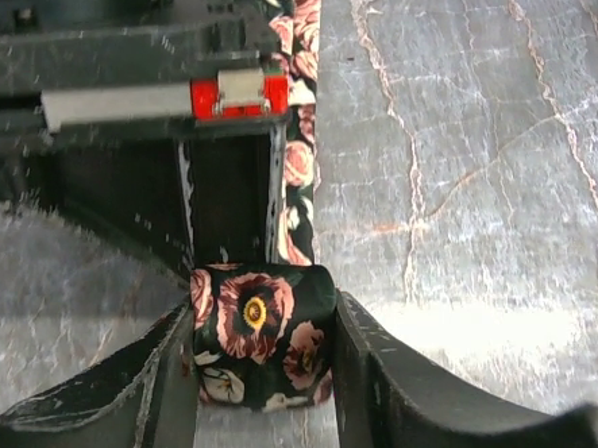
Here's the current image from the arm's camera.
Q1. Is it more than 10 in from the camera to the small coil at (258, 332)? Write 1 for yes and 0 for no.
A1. 0

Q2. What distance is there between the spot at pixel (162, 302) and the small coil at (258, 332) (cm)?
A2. 7 cm

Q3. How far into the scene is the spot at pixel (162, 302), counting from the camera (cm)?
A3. 19 cm

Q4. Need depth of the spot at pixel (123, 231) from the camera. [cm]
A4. 14 cm

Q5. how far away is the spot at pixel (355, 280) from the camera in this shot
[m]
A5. 0.20 m

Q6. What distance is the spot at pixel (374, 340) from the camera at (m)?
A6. 0.11 m

